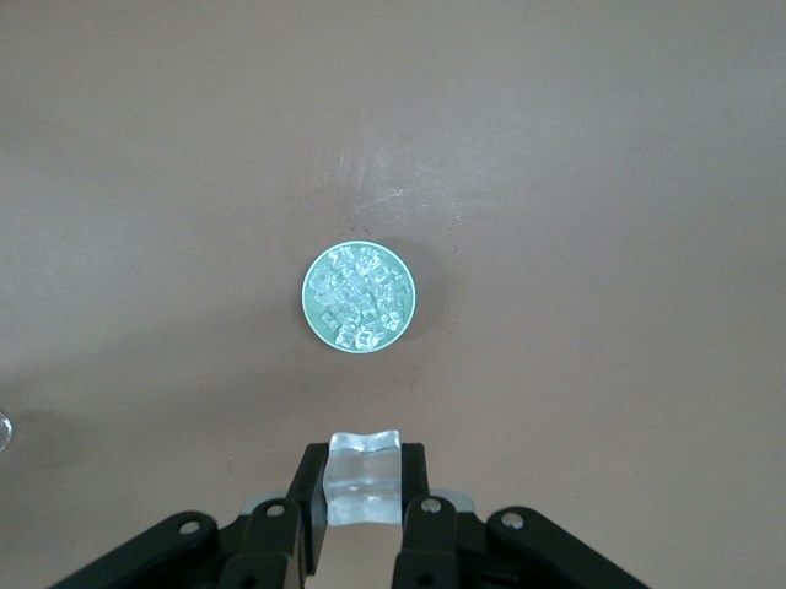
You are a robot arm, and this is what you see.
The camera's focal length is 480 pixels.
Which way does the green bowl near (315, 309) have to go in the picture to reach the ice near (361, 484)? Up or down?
down
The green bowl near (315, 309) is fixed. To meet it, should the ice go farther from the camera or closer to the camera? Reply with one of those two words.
farther
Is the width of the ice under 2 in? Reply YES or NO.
YES
